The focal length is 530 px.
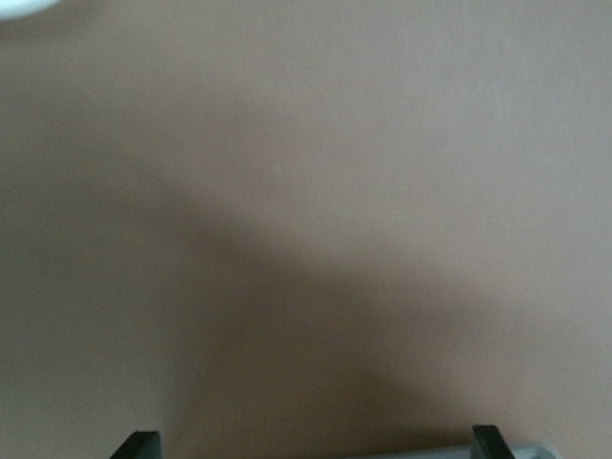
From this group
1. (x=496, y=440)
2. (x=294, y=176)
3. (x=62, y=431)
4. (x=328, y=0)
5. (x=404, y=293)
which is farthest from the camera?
(x=62, y=431)

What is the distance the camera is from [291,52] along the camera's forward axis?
28.6cm

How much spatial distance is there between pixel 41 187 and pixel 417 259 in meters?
0.22

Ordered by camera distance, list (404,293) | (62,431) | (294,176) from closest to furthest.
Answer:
(294,176) < (404,293) < (62,431)

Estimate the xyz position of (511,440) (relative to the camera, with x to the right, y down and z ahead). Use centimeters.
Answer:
(15.2, 15.7, 37.2)

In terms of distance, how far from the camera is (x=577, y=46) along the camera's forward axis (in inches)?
11.31

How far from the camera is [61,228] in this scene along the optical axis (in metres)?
0.31

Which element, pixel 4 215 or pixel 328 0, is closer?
pixel 328 0

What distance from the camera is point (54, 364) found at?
0.34 metres

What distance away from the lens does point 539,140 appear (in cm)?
30.3

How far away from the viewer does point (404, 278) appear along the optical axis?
0.33 meters

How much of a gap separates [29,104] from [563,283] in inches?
13.20

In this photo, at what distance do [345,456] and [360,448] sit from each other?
13 millimetres

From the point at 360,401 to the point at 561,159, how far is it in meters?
0.21

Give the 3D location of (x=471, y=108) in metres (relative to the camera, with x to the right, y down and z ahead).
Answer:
(0.096, -0.070, 0.297)

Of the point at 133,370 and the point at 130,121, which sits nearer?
the point at 130,121

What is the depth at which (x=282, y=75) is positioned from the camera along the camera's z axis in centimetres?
29.0

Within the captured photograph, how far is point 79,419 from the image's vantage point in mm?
356

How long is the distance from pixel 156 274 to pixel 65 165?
0.08 meters

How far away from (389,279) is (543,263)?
0.334 ft

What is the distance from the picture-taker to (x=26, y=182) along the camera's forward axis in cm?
30.6

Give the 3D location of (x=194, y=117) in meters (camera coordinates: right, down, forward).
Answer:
(-0.061, -0.062, 0.296)

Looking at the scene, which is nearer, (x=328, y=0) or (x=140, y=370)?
(x=328, y=0)
